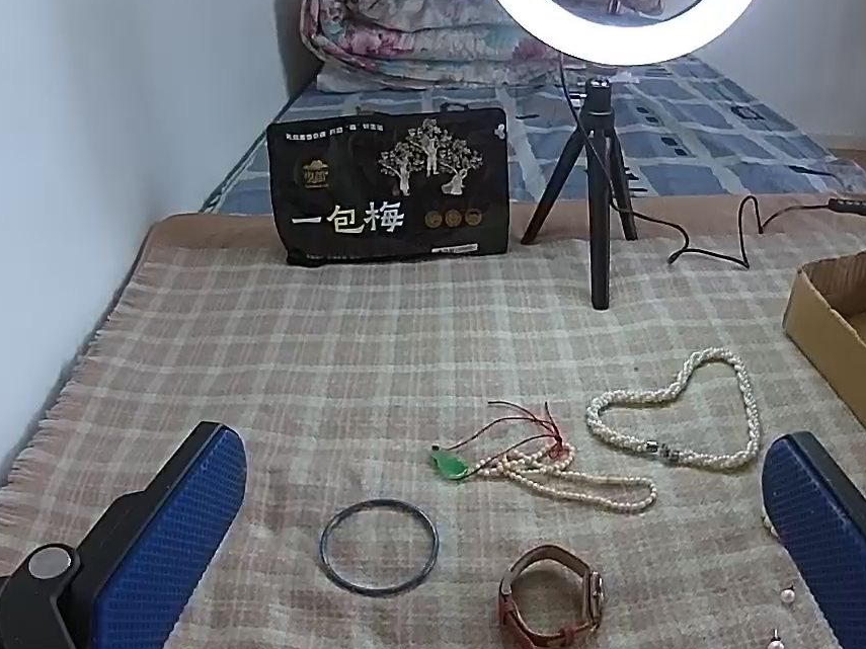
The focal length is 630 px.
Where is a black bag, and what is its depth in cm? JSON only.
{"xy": [389, 192], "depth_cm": 60.6}
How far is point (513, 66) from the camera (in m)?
1.273
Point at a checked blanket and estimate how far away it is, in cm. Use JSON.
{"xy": [315, 345], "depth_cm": 50.6}
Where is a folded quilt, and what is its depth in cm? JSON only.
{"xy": [416, 19], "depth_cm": 119.9}
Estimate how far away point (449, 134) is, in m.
0.596
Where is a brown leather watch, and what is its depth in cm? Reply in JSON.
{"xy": [548, 600], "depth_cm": 31.0}
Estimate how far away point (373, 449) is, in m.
0.410
